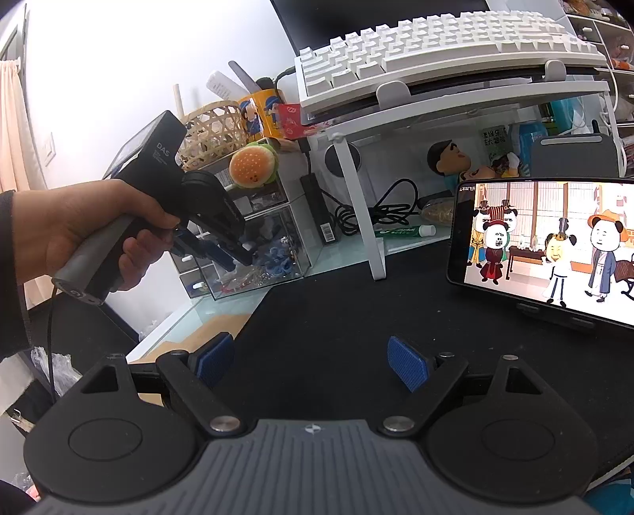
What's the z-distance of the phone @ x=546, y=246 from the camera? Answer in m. 0.132
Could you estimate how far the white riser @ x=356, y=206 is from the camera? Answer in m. 0.263
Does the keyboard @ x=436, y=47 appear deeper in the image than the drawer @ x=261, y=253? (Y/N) N.
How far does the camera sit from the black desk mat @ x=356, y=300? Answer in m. 0.264
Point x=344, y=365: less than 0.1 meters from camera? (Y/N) N.
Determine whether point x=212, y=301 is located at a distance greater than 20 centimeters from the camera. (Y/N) Y.
